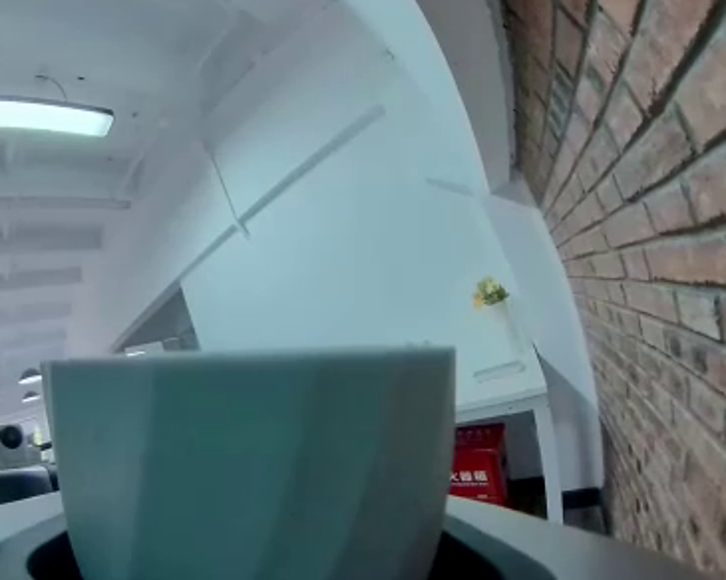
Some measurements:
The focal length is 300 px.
distance camera the spot at pixel x=462, y=165
Measure in feet. Round it. Number only. 4
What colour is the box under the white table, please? Red
What's the range from the camera to the spot at pixel x=237, y=163 (feet)? Round it. Number only. 7
Let me know whether the spot at pixel x=223, y=130 is farther from the camera than 3 feet. (yes/no) yes
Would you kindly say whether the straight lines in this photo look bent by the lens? Yes, with wide-angle distortion
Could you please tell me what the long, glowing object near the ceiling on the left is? A ceiling light
Please determine how far apart the spot at pixel x=237, y=163 and the spot at pixel x=235, y=435 are. Measure in feet. Round it. Number only. 8
